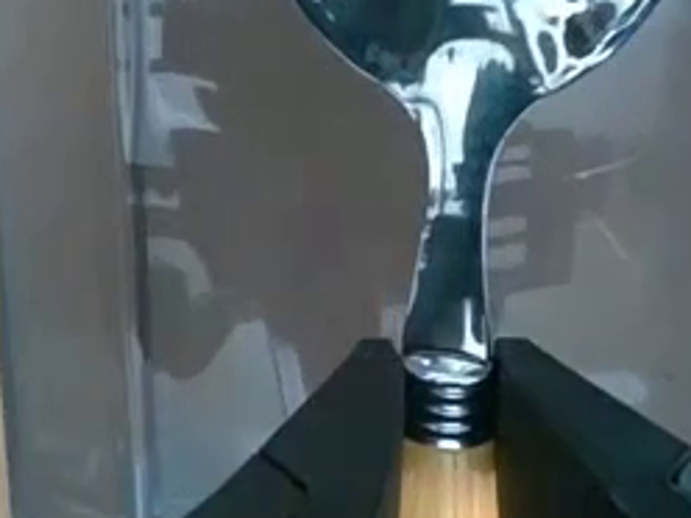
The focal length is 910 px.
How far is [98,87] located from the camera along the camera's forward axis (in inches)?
5.80

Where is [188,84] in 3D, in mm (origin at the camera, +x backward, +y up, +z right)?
(-148, 29, -26)

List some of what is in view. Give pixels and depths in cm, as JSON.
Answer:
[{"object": "orange-handled spoon", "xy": [452, 45], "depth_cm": 9.9}]

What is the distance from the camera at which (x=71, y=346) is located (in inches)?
6.14

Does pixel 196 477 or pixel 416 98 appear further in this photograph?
pixel 196 477

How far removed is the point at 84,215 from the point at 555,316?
0.084 meters

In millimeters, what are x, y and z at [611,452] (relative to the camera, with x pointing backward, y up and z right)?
(-75, -16, 22)

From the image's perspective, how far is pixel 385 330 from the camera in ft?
0.525

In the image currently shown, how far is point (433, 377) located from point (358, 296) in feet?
0.200

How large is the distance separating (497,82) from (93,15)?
76 mm

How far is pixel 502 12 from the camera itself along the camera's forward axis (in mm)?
98

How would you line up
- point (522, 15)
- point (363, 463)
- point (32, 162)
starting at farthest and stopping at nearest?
point (32, 162)
point (522, 15)
point (363, 463)

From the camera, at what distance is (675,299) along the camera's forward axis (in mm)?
165

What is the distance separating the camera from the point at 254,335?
6.22 inches

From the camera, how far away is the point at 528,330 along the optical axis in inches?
6.45

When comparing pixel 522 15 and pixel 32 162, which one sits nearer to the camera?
pixel 522 15

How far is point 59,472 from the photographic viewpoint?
161mm

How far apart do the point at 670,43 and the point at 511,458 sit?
0.093 meters
